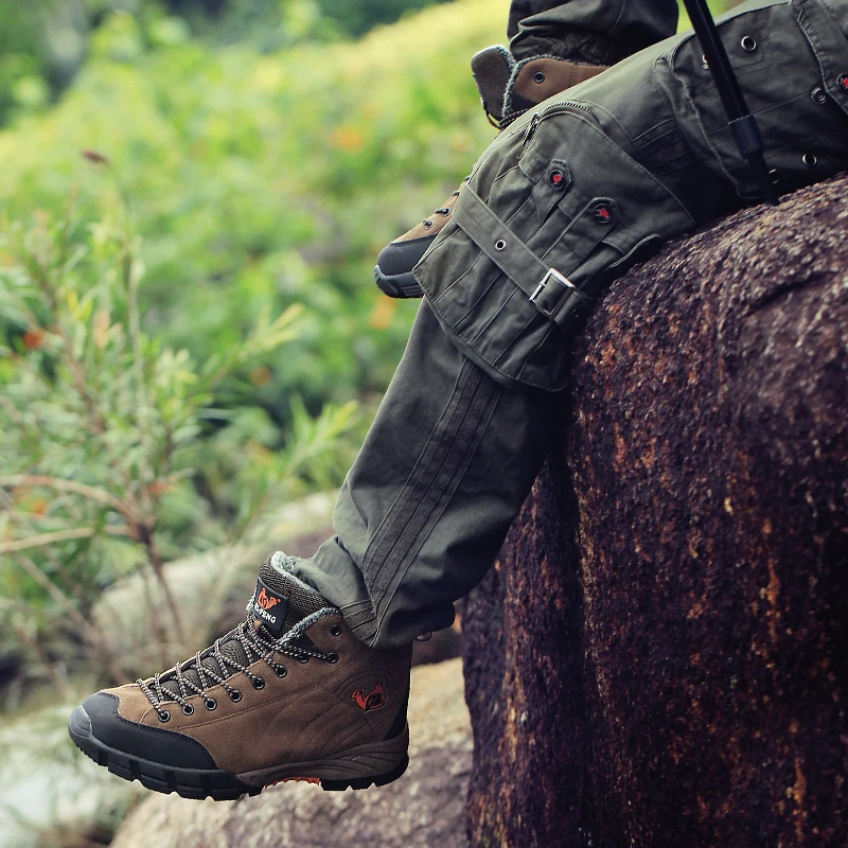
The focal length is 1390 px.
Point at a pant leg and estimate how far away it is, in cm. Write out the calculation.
Pixel: (429, 492)
Opposite edges: (366, 641), (480, 371)
Apparent span = √((480 - 366)² + (641 - 371)²) = 293 px
Physical span ≈ 25.4 cm
Depth = focal length · physical span / apparent span = 1390 · 25.4 / 293 = 120.5 cm
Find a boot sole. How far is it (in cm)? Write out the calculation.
Pixel: (249, 780)
Opposite edges: (74, 742), (402, 774)
Apparent span = √((402 - 74)² + (774 - 742)²) = 330 px
Physical span ≈ 29.7 cm
Depth = focal length · physical span / apparent span = 1390 · 29.7 / 330 = 125.1 cm
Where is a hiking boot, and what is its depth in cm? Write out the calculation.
Pixel: (259, 705)
Opposite edges: (74, 740), (408, 676)
Apparent span = √((408 - 74)² + (740 - 676)²) = 340 px
Physical span ≈ 30.7 cm
Depth = focal length · physical span / apparent span = 1390 · 30.7 / 340 = 125.5 cm
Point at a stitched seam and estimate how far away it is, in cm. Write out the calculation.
Pixel: (437, 481)
Opposite edges: (373, 596), (483, 373)
Apparent span = √((483 - 373)² + (596 - 373)²) = 249 px
Physical span ≈ 21.4 cm
Depth = focal length · physical span / apparent span = 1390 · 21.4 / 249 = 119.5 cm
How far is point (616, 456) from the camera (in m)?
1.177
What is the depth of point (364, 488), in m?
1.234
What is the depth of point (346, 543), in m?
1.229
